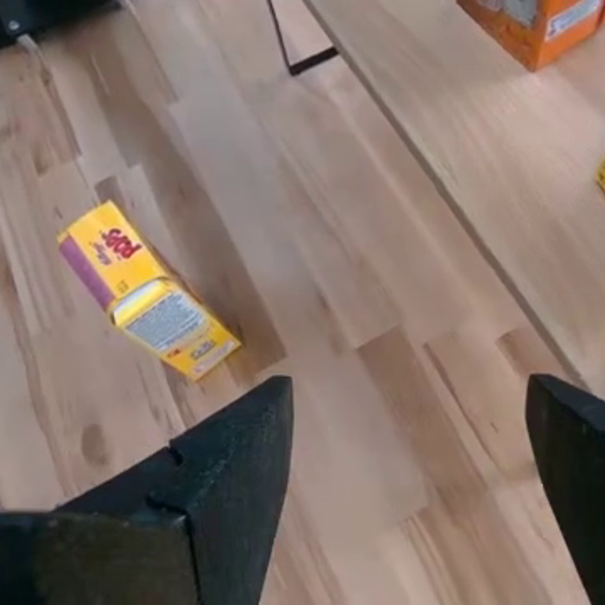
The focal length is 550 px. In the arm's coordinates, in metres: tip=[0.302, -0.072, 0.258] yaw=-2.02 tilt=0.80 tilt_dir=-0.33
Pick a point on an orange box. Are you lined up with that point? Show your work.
Orange box: pixel (535, 26)
Spot straight below the gripper: (431, 506)
Offset right in the image ≈ 0.064 m
Offset up in the image ≈ 0.208 m
Image right, in the arm's axes = (cos(yaw), sin(yaw)) = (cos(-2.02), sin(-2.02)) = (-0.434, -0.901)
Image up, in the arm's axes = (-sin(yaw), cos(yaw)) = (0.901, -0.434)
Move = offset right × image right + offset up × image up = 0.064 × (-0.434, -0.901) + 0.208 × (0.901, -0.434) = (0.160, -0.148) m
New position = tip + move = (0.302, -0.072) + (0.160, -0.148) = (0.462, -0.220) m
Length of the move = √(0.160² + (-0.148)²) = 0.218 m
Lined up (within 0.02 m)? 0.218 ≥ 0.02, so no
